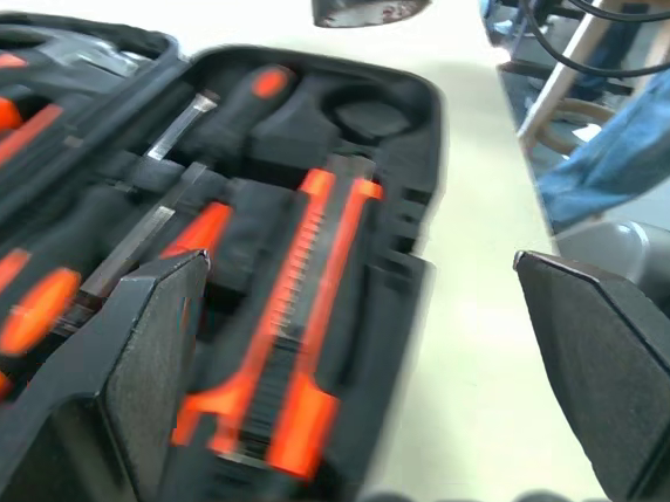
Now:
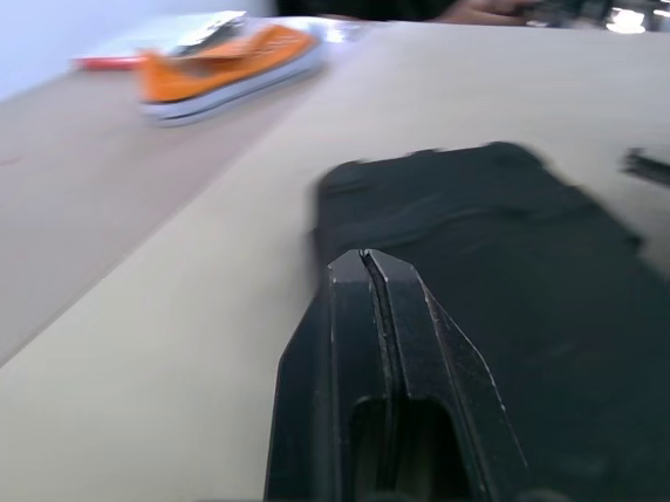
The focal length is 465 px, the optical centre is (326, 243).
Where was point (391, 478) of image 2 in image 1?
on the gripper
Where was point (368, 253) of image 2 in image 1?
on the gripper
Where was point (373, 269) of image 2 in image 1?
on the gripper
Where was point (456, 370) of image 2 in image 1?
on the gripper
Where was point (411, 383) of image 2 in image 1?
on the gripper
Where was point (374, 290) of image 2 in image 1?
on the gripper
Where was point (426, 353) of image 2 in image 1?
on the gripper
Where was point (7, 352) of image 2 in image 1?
out of view
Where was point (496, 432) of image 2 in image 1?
on the gripper
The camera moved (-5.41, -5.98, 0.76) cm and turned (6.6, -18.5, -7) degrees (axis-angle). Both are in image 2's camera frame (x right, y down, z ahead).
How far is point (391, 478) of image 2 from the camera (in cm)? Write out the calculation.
Same point in image 1: it moves with the camera, so can't triangulate
Estimated depth ~ 6.2 cm
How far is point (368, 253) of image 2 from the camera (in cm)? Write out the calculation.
Same point in image 1: it moves with the camera, so can't triangulate
Estimated depth ~ 8.7 cm
